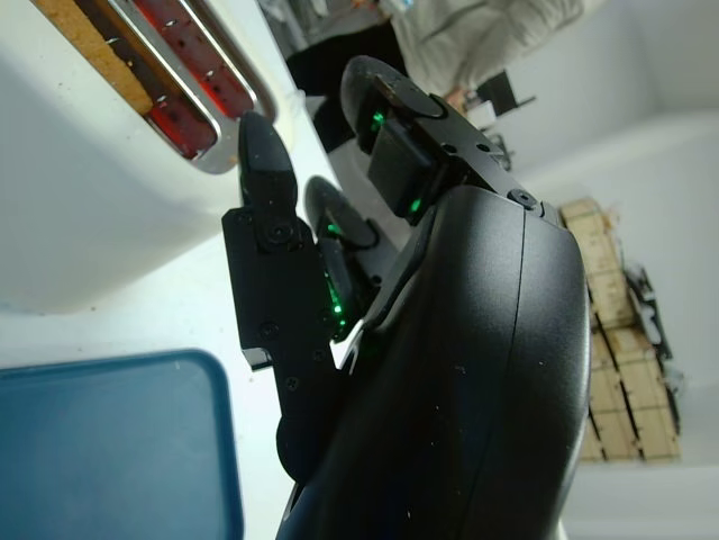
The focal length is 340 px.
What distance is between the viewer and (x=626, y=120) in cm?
293.7

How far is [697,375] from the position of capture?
8.770ft

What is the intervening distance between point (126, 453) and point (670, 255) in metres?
3.79

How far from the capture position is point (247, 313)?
0.248 feet

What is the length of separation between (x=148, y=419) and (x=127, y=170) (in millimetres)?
191

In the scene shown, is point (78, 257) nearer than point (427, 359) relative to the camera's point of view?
No

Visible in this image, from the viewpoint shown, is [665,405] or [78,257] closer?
[78,257]

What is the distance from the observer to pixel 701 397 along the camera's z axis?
2649 mm

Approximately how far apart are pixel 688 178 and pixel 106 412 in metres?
3.90

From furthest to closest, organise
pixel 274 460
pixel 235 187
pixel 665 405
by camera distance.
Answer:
1. pixel 665 405
2. pixel 274 460
3. pixel 235 187

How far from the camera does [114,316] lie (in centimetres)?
22.9

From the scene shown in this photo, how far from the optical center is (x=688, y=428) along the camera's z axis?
8.786 feet

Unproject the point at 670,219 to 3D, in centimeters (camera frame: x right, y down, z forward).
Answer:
(266.4, -36.4, 273.7)

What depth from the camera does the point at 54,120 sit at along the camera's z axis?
3.72 inches

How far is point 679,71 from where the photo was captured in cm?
269.0

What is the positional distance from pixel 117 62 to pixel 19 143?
0.05 m

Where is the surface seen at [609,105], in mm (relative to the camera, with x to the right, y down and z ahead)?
(2353, -1427, 2993)

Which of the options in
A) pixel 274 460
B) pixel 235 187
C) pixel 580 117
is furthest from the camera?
pixel 580 117

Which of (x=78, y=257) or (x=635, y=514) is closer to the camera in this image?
(x=78, y=257)

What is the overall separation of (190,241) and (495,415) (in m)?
0.12

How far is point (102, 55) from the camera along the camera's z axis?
0.12 meters

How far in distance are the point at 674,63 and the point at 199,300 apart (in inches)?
161.52

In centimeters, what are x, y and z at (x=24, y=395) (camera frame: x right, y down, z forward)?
(-17.2, 7.0, 17.4)
